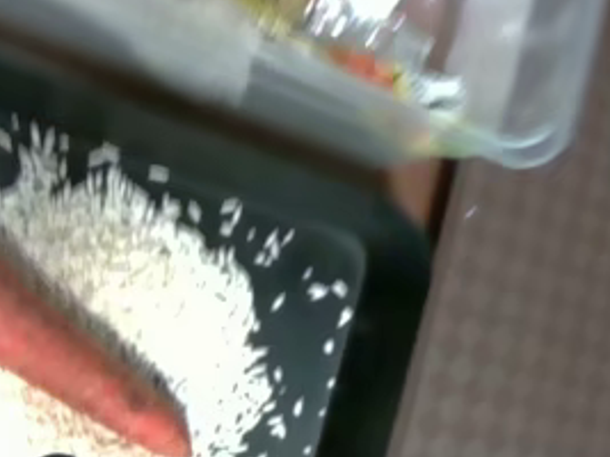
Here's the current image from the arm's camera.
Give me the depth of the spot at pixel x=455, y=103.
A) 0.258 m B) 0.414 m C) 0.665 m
A
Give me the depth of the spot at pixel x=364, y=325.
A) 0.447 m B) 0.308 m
B
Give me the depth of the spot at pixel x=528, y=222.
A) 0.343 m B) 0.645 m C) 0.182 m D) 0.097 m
A
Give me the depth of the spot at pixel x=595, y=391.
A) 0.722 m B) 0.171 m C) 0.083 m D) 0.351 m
D
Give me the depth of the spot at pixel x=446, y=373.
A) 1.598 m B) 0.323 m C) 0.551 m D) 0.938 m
B
